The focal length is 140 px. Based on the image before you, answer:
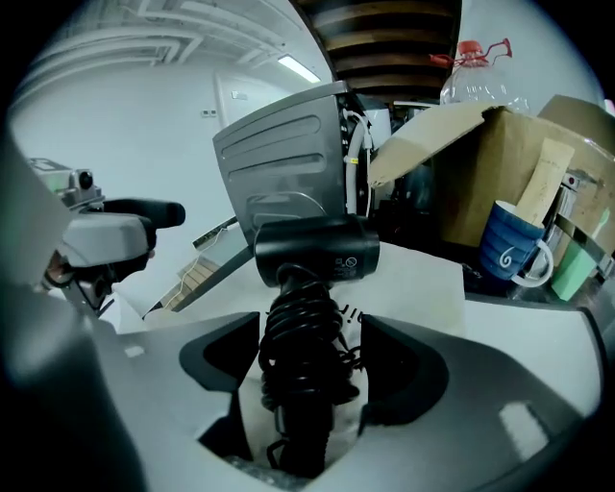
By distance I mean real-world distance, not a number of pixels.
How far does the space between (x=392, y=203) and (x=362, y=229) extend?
75.9cm

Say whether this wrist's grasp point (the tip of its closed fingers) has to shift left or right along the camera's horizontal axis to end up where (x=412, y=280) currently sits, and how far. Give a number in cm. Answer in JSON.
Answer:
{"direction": "right", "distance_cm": 11.6}

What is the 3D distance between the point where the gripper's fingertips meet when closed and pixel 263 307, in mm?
51

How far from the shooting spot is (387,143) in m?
0.346

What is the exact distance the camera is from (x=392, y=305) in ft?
0.383

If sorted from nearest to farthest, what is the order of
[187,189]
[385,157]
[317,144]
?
1. [385,157]
2. [317,144]
3. [187,189]

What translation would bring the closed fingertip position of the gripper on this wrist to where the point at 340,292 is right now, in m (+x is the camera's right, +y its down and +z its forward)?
(0.038, -0.004, 0.033)

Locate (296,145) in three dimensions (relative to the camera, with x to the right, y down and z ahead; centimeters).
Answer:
(-3.5, -25.3, 33.2)

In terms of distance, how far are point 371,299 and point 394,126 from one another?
197.8cm

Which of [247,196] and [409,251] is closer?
[409,251]

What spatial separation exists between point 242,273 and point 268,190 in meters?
0.352

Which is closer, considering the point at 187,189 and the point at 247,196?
the point at 247,196

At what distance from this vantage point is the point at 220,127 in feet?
4.527

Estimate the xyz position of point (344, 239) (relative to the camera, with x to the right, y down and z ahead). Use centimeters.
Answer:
(3.0, -0.3, 12.3)

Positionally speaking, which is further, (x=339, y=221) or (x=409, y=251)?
(x=409, y=251)

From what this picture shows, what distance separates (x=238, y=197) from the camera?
0.543 m

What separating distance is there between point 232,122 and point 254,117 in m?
1.942

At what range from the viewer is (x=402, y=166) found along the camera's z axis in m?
0.171

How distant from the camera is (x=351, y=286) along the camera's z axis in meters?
0.142

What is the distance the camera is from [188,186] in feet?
4.181

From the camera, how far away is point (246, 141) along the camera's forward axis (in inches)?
15.13

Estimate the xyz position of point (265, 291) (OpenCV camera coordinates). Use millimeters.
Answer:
(-49, 54, 153)

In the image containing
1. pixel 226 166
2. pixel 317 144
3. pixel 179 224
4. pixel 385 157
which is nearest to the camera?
pixel 179 224

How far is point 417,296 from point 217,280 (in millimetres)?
248

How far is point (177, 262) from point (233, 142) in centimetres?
161.4

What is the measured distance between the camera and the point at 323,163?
335 millimetres
